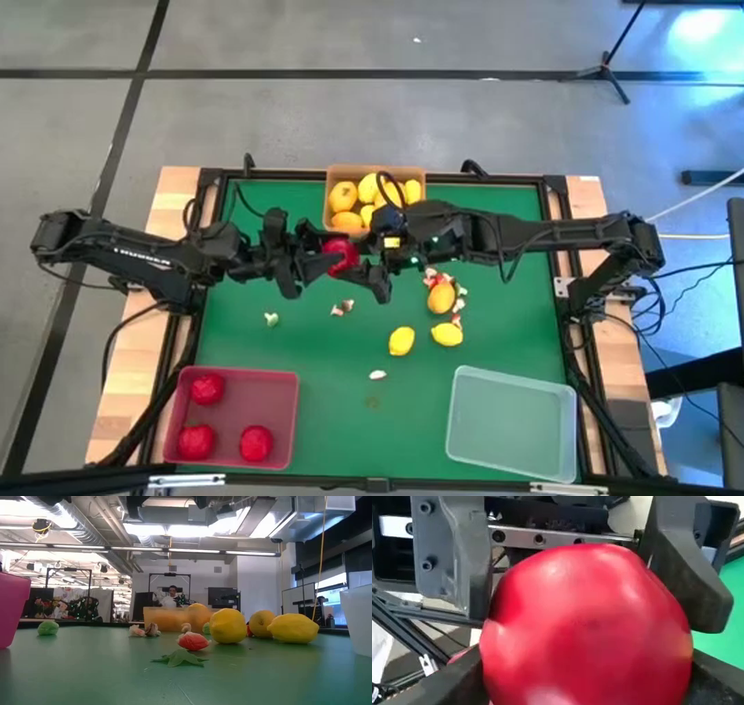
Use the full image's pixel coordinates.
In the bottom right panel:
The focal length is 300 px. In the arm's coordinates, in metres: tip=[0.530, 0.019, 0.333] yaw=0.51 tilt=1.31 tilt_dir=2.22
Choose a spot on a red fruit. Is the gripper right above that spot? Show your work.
Red fruit: pixel (588, 654)
Spot straight below the gripper: (570, 658)
Gap right in the picture ≈ 0.013 m
Gap up in the picture ≈ -0.022 m
Picture right, in the arm's axes = (cos(yaw), sin(yaw)) = (cos(0.51), sin(0.51)) = (0.873, 0.488)
Picture up, in the arm's axes = (-sin(yaw), cos(yaw)) = (-0.488, 0.873)
Move = gap right × picture right + gap up × picture up = 0.013 × (0.873, 0.488) + (-0.022) × (-0.488, 0.873) = (0.022, -0.013) m
Target = tip + move = (0.530, 0.019) + (0.022, -0.013) = (0.552, 0.006) m
Distance to move = √(0.022² + (-0.013)²) = 0.026 m
Lined up (within 0.02 m)? 0.026 ≥ 0.02, so no
